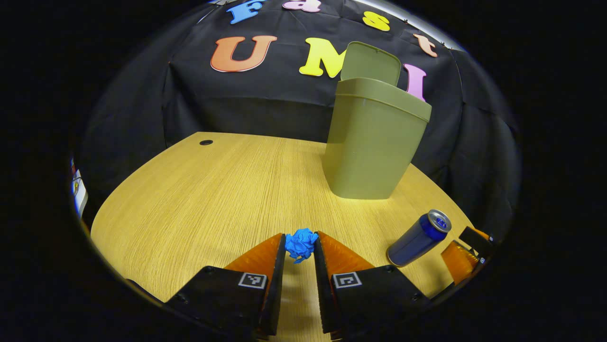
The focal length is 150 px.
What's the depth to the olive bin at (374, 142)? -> 23.3cm
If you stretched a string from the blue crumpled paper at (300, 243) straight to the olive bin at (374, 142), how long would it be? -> 21.2cm
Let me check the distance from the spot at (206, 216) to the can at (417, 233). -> 30.1cm
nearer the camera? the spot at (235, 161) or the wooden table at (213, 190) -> The wooden table at (213, 190)
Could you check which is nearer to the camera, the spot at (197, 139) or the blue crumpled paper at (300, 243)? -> The blue crumpled paper at (300, 243)
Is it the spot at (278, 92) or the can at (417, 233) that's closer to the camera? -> The can at (417, 233)
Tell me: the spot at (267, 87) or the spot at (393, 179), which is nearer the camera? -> The spot at (393, 179)
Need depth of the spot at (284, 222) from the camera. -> 22.5cm
